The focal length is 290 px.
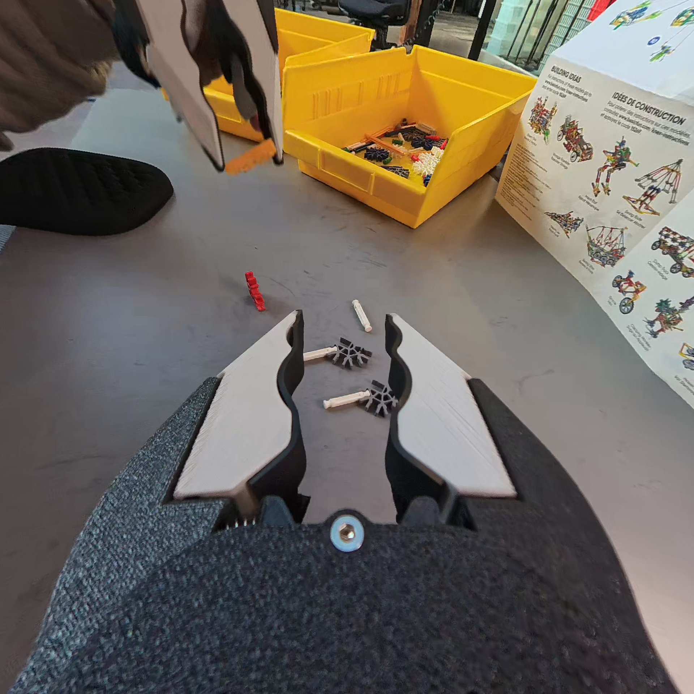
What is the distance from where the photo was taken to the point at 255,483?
64 mm

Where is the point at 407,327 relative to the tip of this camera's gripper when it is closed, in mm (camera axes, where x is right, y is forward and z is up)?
(25, -30, -6)

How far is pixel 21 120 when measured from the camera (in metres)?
0.247

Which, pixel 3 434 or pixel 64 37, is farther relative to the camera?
pixel 64 37

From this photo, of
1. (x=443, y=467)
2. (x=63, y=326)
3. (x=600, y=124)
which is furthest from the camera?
(x=600, y=124)

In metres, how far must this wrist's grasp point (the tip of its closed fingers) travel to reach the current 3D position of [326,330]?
0.092

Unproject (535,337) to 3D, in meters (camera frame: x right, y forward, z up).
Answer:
(0.168, 0.259, 0.008)

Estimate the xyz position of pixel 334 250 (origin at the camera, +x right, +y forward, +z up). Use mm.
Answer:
(-13, 305, 101)

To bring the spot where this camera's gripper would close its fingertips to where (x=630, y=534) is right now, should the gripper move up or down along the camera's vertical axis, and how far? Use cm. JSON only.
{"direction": "down", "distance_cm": 12.6}

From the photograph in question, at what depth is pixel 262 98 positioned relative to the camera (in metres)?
0.198

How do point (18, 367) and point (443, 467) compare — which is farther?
point (18, 367)

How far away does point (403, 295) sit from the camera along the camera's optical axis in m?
0.275

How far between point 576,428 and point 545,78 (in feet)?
1.108

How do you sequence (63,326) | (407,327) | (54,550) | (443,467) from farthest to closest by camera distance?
(63,326) → (54,550) → (407,327) → (443,467)

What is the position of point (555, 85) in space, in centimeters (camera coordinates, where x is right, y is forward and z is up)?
(20.3, 28.4, 25.5)

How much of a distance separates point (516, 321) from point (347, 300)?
0.157 metres

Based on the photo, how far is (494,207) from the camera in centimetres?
38.9

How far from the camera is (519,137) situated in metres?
0.332

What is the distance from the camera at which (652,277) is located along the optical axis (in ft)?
0.800

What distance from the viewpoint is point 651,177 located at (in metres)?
0.234

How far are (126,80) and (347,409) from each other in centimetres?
73.7

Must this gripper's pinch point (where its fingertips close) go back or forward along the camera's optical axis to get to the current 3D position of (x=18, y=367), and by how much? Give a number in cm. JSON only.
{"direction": "forward", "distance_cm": 4.6}

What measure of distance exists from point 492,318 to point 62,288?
37.1 centimetres

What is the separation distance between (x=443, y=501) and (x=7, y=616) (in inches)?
8.07

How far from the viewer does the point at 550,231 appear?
327 millimetres

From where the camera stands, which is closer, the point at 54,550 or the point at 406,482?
the point at 406,482

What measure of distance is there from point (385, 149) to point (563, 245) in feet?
0.944
